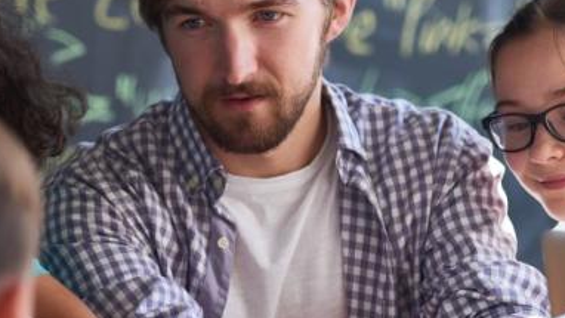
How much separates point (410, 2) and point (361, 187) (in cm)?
124

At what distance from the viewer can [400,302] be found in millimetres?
1848

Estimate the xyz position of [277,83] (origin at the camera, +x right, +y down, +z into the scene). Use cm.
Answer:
(-1, -11, 184)

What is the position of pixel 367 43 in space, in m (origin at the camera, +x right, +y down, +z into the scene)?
(0.19, -0.26, 2.98)

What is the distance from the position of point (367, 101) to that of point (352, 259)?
260 millimetres

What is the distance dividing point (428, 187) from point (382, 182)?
7 centimetres

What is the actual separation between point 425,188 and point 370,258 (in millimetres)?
124

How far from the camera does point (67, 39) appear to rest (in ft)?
8.85

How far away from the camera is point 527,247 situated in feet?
10.3

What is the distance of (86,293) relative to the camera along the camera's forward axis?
1.68m

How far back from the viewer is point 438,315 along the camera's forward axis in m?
1.69

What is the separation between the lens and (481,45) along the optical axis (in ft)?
10.1

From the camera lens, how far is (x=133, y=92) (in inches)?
109

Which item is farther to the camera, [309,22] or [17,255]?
[309,22]

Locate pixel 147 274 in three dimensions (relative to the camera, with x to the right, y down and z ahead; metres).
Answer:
(-0.17, 0.15, 1.67)

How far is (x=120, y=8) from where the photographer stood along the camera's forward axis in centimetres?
273

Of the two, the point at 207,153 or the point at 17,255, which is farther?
the point at 207,153

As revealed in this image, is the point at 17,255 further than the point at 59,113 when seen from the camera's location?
No

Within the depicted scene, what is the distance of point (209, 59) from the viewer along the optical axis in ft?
5.97

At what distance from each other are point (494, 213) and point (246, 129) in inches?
14.3

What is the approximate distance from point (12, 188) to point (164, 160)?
1107 millimetres
